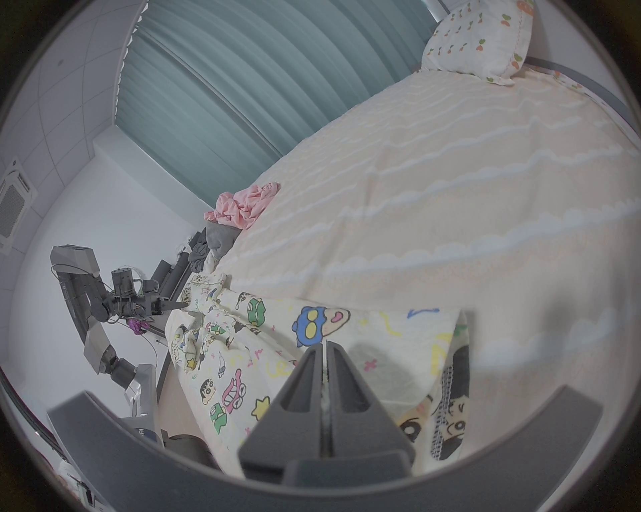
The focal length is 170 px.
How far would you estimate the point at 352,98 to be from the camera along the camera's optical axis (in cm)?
100.7

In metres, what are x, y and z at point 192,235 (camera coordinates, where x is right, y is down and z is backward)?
(-1.933, -0.325, -2.248)

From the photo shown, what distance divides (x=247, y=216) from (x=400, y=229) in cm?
53.0

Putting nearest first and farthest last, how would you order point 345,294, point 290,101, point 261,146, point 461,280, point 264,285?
point 461,280 → point 345,294 → point 264,285 → point 290,101 → point 261,146

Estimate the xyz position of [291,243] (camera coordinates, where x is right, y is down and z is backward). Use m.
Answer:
(-0.047, -0.022, -0.284)

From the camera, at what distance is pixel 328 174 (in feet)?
1.186

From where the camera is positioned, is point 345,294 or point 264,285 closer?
point 345,294

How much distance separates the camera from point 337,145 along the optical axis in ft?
1.517

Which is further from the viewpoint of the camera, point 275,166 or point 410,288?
point 275,166

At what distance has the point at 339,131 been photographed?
0.582 m

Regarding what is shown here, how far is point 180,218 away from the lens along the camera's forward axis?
6.857 ft

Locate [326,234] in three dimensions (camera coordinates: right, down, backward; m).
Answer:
(0.009, -0.029, -0.232)

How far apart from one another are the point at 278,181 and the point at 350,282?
2.166ft

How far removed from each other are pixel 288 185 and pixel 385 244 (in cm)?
46.5

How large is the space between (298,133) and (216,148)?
0.978 metres

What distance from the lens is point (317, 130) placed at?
128.3 centimetres

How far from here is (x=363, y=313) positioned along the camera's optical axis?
0.391 ft

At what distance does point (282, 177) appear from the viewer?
70.1cm

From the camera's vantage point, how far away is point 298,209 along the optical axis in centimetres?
35.2

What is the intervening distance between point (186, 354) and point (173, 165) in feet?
9.010

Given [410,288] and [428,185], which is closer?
[410,288]

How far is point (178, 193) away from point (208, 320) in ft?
9.178

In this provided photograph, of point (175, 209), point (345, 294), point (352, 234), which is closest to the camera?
point (345, 294)
